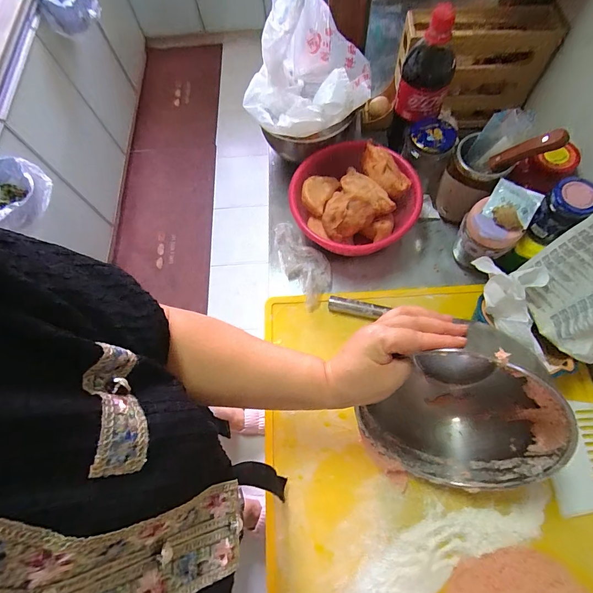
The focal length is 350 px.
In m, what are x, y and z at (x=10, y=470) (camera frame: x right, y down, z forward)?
(-0.142, 0.086, 0.172)

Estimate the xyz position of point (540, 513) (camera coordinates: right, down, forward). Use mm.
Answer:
(332, 294, 472)

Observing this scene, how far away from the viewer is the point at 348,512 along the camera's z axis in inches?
19.20

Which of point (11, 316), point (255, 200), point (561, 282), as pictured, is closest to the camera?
point (11, 316)

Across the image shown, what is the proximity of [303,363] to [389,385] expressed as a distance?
0.301ft

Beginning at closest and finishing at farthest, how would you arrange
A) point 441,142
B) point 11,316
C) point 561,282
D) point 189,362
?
point 11,316
point 189,362
point 561,282
point 441,142

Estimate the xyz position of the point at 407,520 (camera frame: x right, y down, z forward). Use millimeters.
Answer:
(153, 309, 480)

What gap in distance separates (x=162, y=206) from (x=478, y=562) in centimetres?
178.4

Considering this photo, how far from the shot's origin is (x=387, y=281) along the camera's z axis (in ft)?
2.012

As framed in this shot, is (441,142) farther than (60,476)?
Yes

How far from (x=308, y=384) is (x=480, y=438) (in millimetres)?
292

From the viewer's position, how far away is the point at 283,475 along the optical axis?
50.6 centimetres

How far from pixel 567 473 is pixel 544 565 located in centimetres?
12.2

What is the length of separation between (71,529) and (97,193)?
1871 millimetres

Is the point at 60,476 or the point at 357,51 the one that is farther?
the point at 357,51

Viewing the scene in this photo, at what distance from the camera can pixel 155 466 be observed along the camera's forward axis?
24.3 cm

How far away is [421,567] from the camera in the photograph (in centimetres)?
46.0

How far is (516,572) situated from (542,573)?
33mm

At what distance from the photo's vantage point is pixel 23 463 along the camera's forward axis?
0.177 meters

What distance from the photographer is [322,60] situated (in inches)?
23.80

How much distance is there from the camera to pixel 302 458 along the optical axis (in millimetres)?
514

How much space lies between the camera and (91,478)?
0.208 m
